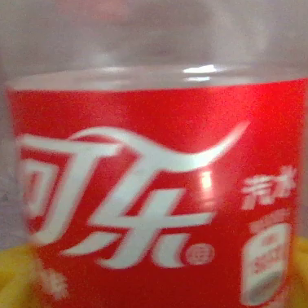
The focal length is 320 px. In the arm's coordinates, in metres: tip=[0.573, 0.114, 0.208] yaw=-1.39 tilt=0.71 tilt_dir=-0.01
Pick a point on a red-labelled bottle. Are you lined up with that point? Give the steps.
Red-labelled bottle: pixel (160, 205)
Going straight down, the gripper lands at: (168, 252)
Offset right in the image ≈ -0.008 m
Offset up in the image ≈ 0.013 m
Image right, in the arm's axes = (cos(yaw), sin(yaw)) = (cos(-1.39), sin(-1.39)) = (0.180, -0.984)
Image up, in the arm's axes = (-sin(yaw), cos(yaw)) = (0.984, 0.180)
Move = offset right * image right + offset up * image up = -0.008 * (0.180, -0.984) + 0.013 * (0.984, 0.180) = (0.011, 0.010) m
New position = tip + move = (0.573, 0.114) + (0.011, 0.010) = (0.584, 0.124) m
Distance to move = sqrt(0.011^2 + 0.010^2) = 0.015 m
Lined up (within 0.02 m)? 0.015 < 0.02, so yes
